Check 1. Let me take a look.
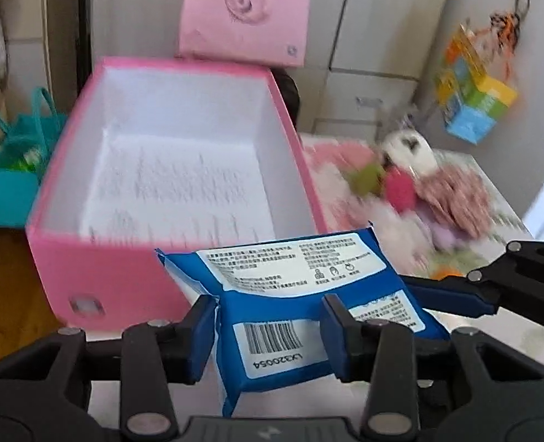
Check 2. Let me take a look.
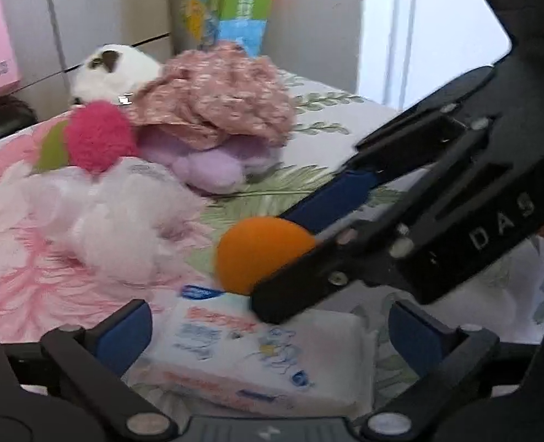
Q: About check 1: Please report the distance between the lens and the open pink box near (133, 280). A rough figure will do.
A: 26 centimeters
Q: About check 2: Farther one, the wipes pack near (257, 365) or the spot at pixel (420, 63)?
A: the spot at pixel (420, 63)
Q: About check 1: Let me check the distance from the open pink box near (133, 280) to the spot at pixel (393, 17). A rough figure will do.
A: 117 centimeters
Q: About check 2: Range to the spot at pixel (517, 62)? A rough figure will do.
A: 15 centimeters
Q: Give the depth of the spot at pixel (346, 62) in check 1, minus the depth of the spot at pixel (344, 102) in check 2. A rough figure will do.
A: 83 centimeters
